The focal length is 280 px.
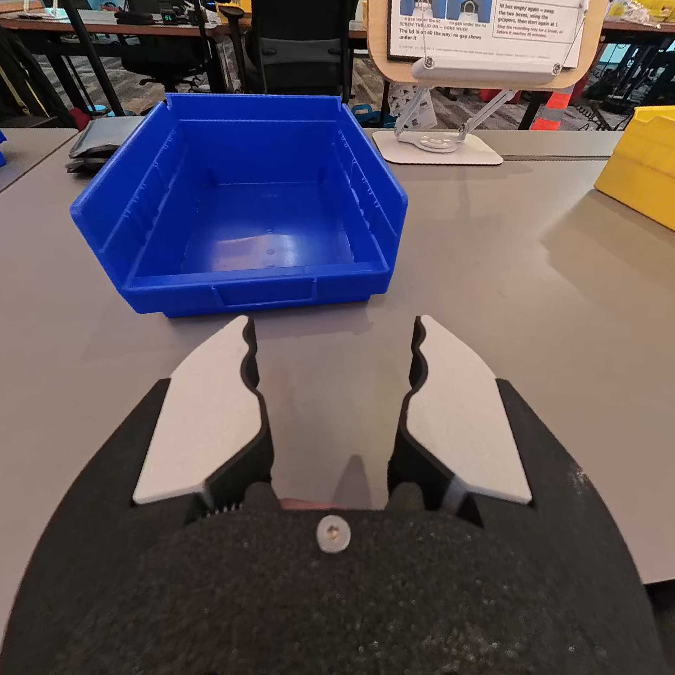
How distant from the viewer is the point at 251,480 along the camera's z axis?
0.071 metres

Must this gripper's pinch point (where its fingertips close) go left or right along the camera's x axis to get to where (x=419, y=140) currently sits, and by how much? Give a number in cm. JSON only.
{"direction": "right", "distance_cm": 16.4}

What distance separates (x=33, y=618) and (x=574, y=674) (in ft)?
0.251

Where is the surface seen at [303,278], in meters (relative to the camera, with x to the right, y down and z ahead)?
(-0.026, -0.045, 0.218)

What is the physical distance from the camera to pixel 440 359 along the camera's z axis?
9.6 centimetres

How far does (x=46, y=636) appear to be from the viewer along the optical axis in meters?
0.041

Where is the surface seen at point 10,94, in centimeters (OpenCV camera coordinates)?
(-91.5, -68.1, 79.3)

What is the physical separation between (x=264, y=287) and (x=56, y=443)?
16.8 cm

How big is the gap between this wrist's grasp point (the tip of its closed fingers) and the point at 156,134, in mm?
302

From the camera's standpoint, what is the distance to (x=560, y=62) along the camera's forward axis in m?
0.407

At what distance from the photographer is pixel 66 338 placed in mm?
234

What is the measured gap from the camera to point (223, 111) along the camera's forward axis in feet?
1.158

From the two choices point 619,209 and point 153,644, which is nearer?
point 153,644

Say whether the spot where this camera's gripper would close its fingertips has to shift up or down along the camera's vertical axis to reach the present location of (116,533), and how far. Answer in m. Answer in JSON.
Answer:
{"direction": "down", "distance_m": 0.046}

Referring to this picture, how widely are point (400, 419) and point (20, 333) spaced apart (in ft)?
1.063

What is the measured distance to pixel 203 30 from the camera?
134.1cm

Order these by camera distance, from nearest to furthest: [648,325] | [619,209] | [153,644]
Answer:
[153,644] → [648,325] → [619,209]

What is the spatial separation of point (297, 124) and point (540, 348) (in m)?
0.392

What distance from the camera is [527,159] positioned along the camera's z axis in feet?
1.778

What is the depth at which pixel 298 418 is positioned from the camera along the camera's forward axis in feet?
0.654

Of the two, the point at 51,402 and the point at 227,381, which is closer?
the point at 227,381

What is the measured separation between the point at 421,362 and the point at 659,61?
221.69 inches

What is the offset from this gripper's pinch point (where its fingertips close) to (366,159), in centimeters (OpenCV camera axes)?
(2.8, -15.5, 11.9)

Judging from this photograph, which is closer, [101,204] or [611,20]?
[101,204]

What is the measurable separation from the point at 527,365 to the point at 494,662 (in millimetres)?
243

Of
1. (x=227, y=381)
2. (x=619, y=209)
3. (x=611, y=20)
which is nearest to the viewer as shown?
(x=227, y=381)

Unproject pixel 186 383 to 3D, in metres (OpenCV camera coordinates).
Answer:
(-0.046, 0.014, 0.086)
